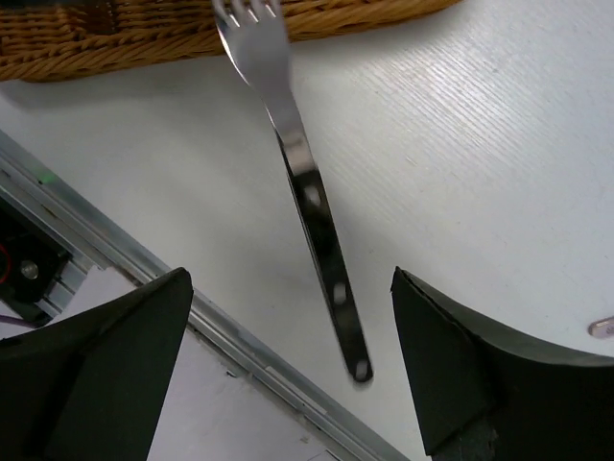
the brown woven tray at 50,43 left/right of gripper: left
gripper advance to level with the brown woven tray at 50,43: 178 mm
